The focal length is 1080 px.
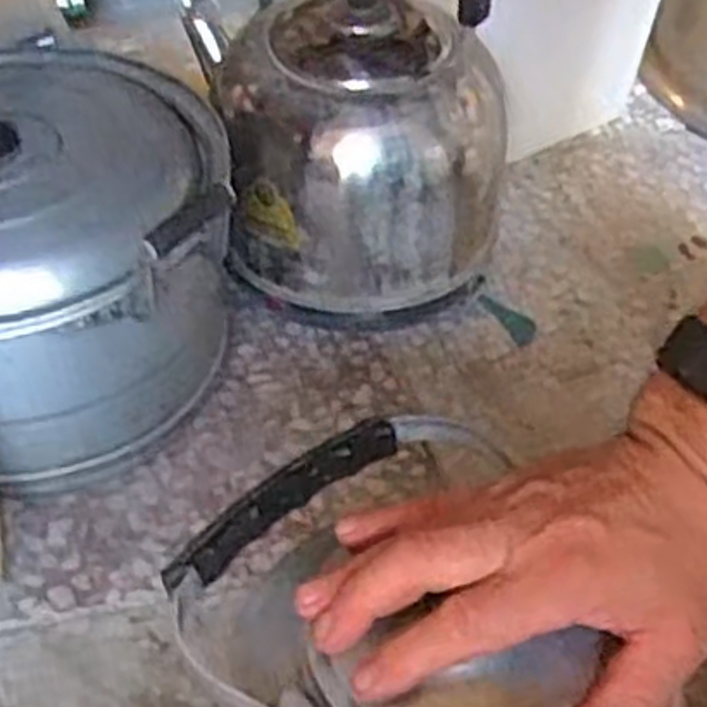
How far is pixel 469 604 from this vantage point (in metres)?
0.418

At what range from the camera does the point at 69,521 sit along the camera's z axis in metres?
0.710

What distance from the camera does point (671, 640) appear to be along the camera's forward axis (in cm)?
41.6

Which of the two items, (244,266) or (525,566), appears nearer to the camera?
(525,566)

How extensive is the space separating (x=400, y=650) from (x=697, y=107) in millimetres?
799

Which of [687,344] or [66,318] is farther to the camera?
[66,318]

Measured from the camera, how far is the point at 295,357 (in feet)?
2.705

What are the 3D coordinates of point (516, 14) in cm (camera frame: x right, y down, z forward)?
(12.8, -26.4, 86.4)

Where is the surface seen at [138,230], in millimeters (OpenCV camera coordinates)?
(-123, -70, 625)

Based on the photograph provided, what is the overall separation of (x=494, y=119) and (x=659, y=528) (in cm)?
44.3

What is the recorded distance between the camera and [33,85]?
0.728m

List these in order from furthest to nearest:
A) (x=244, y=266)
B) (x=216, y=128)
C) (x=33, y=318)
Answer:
(x=244, y=266)
(x=216, y=128)
(x=33, y=318)

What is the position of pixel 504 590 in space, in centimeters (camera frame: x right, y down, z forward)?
(6.0, 9.4, 41.8)

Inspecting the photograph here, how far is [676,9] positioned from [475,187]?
0.418m

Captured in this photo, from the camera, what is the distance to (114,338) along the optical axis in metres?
0.627

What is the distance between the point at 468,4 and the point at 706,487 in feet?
1.338

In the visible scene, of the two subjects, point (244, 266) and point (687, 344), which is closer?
point (687, 344)

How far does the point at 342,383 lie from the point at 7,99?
30.0 cm

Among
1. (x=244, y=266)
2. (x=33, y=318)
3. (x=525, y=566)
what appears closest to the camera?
(x=525, y=566)

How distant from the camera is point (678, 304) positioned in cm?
86.0

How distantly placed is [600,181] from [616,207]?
0.128ft

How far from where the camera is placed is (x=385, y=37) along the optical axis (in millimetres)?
768

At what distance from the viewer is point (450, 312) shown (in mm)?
851
